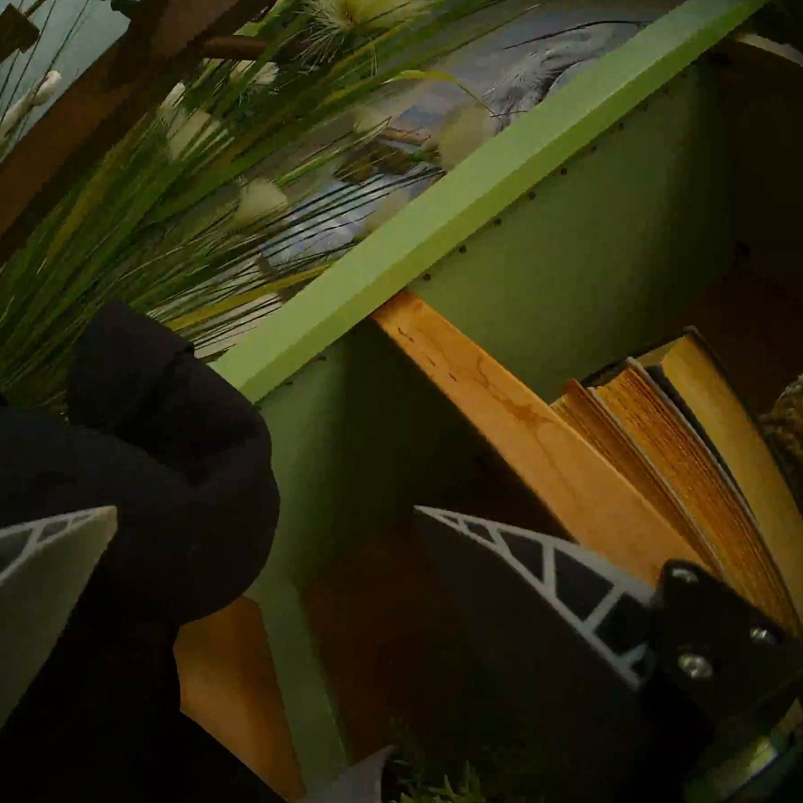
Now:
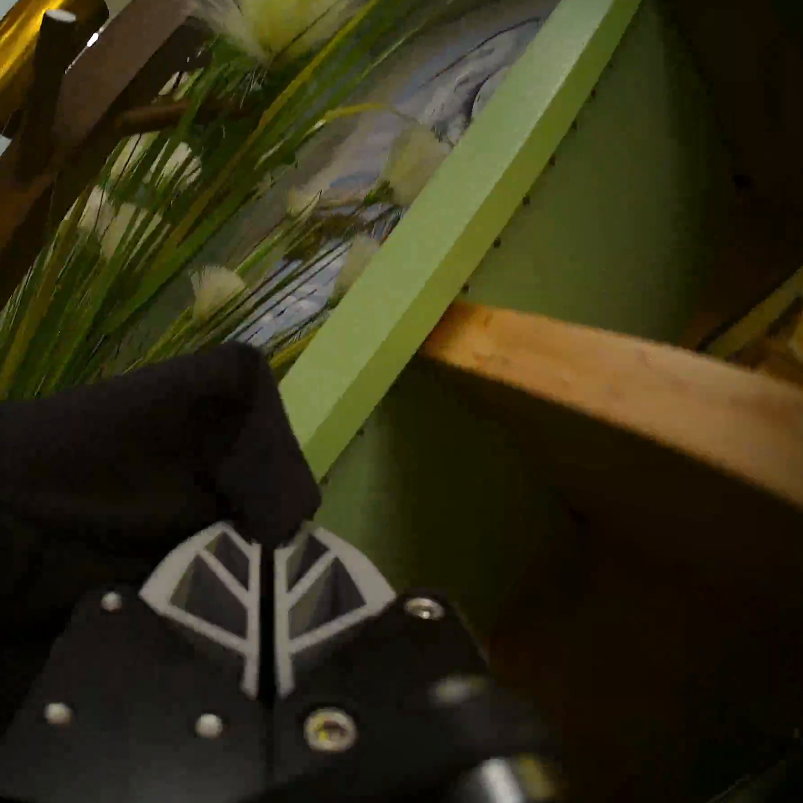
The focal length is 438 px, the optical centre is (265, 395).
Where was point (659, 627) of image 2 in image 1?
hidden
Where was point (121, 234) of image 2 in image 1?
[189, 139]
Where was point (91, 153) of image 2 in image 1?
[179, 66]
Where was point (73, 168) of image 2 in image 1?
[160, 78]
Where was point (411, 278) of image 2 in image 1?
[379, 265]
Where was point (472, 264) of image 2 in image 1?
[423, 266]
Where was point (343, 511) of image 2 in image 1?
[292, 413]
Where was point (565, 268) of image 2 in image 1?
[518, 280]
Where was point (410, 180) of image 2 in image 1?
[454, 150]
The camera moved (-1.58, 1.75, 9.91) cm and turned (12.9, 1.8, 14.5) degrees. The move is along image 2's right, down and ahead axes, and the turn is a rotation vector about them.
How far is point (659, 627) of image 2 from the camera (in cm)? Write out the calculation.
Match in image 1: hidden, so can't triangulate
Estimated depth: about 23.8 cm
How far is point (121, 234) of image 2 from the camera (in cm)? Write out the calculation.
Match in image 1: (189, 139)
Lens distortion: too large to triangulate
Estimated depth: about 47.9 cm
